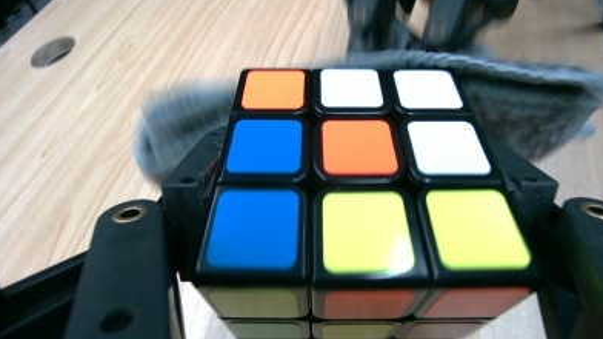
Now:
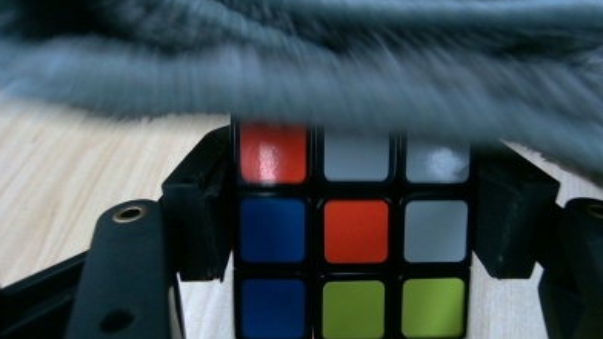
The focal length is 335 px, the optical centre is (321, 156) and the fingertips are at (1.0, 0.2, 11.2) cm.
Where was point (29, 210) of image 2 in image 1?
[38, 222]
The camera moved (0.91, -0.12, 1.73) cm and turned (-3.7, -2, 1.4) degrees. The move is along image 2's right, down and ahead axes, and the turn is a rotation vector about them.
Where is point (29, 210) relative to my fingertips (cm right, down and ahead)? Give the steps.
In image 1: (38, 222)
Lens distortion: small
With the camera's turn undone = (38, 222) rotated by (3.7, 2, -1.4) degrees = (62, 205)
Shift in x = 62 − 29 = 33 px
Pixels from centre = 62 − 321 = -259 px
Depth = (focal length × move right − pixels from centre × move ahead) ÷ shift = (335 × 0.91 − (-259) × 1.73) ÷ 33 = (304.85 − (-448.07)) ÷ 33 = 752.92 ÷ 33 = 22.8 cm
Right of the camera ≈ -20.1 cm
Down from the camera ≈ 3.7 cm
Offset = (right, down, depth) − fingertips = (-20.1, 3.7, 22.8) − (1.0, 0.2, 11.2) = (-21.1, 3.5, 11.6) cm
Between the fingers? no
